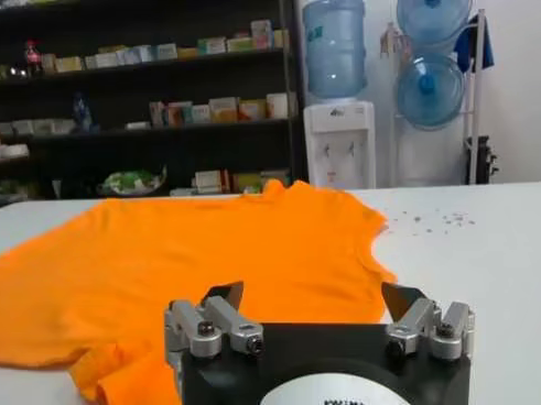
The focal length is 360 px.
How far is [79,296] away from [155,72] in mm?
1820

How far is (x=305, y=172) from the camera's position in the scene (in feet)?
6.273

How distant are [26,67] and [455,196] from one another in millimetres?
2286

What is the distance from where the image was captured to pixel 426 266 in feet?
1.100

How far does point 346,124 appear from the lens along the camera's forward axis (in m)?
1.545

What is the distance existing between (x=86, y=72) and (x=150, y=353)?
6.574ft

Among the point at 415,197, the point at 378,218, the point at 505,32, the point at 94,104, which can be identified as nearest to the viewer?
the point at 378,218

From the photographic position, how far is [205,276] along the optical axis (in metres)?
0.368

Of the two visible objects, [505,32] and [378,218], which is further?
[505,32]

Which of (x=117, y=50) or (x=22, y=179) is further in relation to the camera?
(x=22, y=179)

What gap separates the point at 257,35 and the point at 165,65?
0.511 meters

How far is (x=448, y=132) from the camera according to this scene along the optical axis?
5.840 ft

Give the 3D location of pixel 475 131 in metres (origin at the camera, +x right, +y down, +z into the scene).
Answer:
(0.867, -0.300, 1.461)

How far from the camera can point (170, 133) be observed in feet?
6.875

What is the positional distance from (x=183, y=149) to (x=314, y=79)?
2.954 ft

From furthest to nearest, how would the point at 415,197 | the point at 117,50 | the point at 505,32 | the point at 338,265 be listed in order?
the point at 117,50 → the point at 505,32 → the point at 415,197 → the point at 338,265

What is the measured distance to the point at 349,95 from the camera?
5.223 ft

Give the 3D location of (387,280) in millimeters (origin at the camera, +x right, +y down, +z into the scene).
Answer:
(107, 71, 322)

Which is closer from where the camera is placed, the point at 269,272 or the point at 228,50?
the point at 269,272

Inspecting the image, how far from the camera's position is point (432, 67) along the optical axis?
4.241 ft

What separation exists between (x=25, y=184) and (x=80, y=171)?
286 millimetres

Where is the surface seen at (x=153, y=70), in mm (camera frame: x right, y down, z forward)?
(-610, -692, 1942)

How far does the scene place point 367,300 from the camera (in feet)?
0.986
